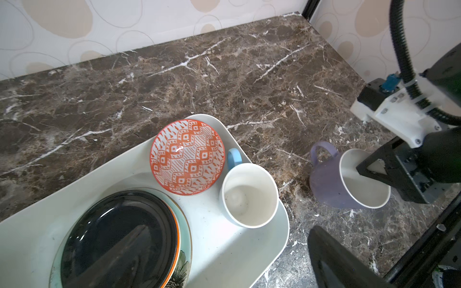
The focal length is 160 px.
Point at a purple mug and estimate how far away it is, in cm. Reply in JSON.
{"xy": [326, 184], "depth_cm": 28.0}
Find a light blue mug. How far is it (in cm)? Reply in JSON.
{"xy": [249, 197], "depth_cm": 31.7}
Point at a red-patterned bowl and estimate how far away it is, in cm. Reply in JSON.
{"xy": [187, 157], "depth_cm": 30.7}
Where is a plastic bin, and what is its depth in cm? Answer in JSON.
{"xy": [224, 249], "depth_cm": 29.0}
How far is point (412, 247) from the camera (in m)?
0.334
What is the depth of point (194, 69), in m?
0.445
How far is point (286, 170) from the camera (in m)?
0.364
